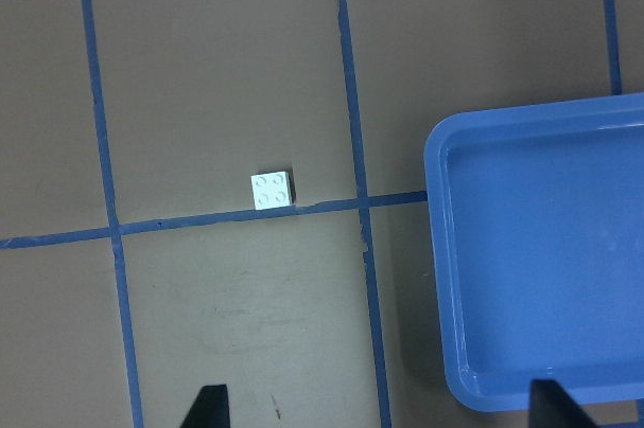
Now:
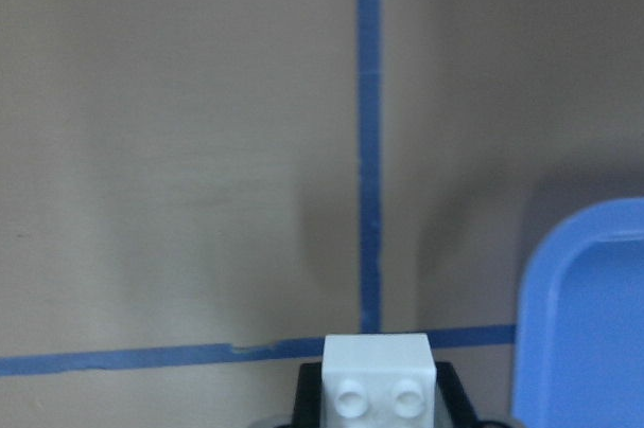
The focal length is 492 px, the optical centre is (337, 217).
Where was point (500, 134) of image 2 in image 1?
[413, 97]
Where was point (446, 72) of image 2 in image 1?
[386, 72]
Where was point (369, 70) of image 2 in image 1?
[352, 73]
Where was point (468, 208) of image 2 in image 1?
[402, 132]
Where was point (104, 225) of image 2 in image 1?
[235, 149]
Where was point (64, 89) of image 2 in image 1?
[220, 89]
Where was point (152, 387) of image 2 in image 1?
[255, 231]
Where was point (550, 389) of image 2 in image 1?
[454, 224]
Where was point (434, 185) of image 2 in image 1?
[386, 123]
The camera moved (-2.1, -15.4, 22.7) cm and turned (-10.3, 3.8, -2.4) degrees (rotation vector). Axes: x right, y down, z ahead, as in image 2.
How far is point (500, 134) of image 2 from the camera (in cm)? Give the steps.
Same point in image 1: (413, 97)
Lens distortion: small
With the camera's turn undone = (413, 97) rotated by (10.3, -3.8, 2.4) degrees = (391, 2)
Shift in y = 2 − 134 = -132 px
Pixels from centre = 2 − 217 = -215 px
Depth = (focal length × move down − pixels from centre × move ahead) ÷ shift = (492 × (-15.4) − (-215) × 22.7) ÷ (-132) = (-7576.8 − (-4880.5)) ÷ (-132) = -2696.3 ÷ (-132) = 20.4 cm
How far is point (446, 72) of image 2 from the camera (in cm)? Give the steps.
Same point in image 1: (386, 72)
Lens distortion: small
With the camera's turn undone = (386, 72) rotated by (10.3, -3.8, 2.4) degrees = (364, -28)
Shift in y = -28 − 72 = -100 px
Pixels from centre = -28 − 217 = -245 px
Depth = (focal length × move down − pixels from centre × move ahead) ÷ shift = (492 × (-15.4) − (-245) × 22.7) ÷ (-100) = (-7576.8 − (-5561.5)) ÷ (-100) = -2015.3 ÷ (-100) = 20.2 cm
